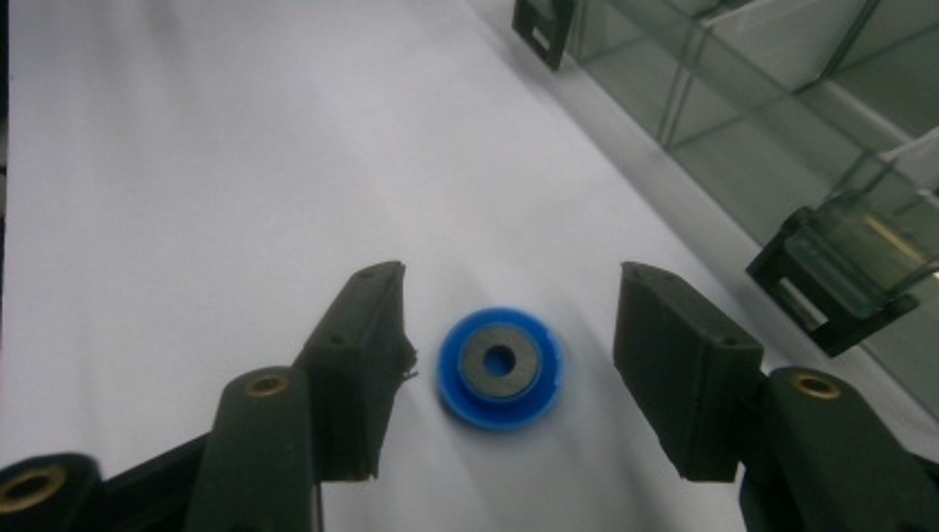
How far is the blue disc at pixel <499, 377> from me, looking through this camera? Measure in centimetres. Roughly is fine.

11

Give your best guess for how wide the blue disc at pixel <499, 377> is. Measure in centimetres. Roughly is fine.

3

